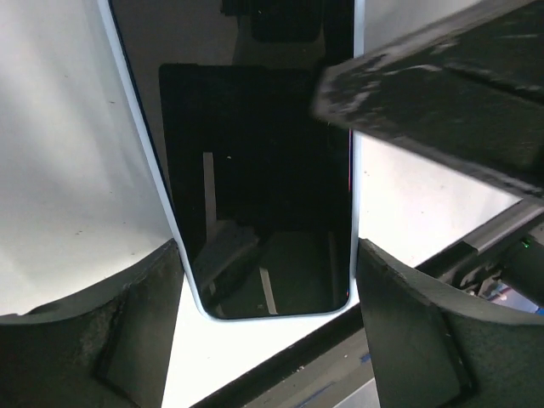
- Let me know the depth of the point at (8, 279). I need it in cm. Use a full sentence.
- Along the camera's viewing axis, the point at (8, 279) is 12.5 centimeters out.
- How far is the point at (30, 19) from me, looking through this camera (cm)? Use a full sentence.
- The range from the camera to the point at (30, 19) is 9.2 centimeters.
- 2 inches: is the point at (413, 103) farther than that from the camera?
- yes
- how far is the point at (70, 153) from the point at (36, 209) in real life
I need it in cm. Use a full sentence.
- In the real scene, the point at (36, 209) and the point at (70, 153) are separated by 2.4 centimeters, point to point.
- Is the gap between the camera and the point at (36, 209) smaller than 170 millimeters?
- yes
